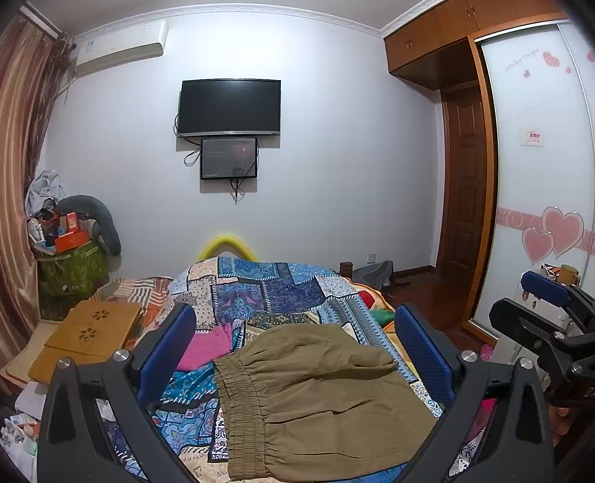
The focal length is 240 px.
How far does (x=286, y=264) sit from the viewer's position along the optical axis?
1050 millimetres

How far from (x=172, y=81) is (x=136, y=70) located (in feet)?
1.21

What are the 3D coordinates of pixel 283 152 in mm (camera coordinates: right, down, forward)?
(-99, -656, 1671)

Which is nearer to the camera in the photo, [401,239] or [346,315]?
[346,315]

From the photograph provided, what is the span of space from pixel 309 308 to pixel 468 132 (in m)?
2.23

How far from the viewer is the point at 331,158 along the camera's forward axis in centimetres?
178.5

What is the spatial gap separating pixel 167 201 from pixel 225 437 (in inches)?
63.33

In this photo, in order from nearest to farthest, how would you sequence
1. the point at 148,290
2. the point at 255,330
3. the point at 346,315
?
the point at 255,330 < the point at 346,315 < the point at 148,290

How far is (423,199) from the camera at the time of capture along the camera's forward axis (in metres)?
2.17

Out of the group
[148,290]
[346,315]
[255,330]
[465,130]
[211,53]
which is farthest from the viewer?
[465,130]

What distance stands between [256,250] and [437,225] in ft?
6.25

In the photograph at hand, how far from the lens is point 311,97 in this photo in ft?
5.29

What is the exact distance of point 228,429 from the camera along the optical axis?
0.27 meters

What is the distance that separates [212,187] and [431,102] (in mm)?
2335

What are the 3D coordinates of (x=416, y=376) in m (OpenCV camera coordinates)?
(0.273, 0.310, 0.432)

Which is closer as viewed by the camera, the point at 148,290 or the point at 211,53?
the point at 148,290

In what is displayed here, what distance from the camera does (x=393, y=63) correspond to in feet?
5.31

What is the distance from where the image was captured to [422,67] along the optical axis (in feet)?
4.78

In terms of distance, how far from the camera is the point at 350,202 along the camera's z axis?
192.3 centimetres

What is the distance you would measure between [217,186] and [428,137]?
206.9 cm

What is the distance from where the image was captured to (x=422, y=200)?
2.16m

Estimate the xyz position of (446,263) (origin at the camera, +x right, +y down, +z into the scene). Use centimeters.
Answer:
(157.4, 24.3, 217.4)

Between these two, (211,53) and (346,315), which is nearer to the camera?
(346,315)
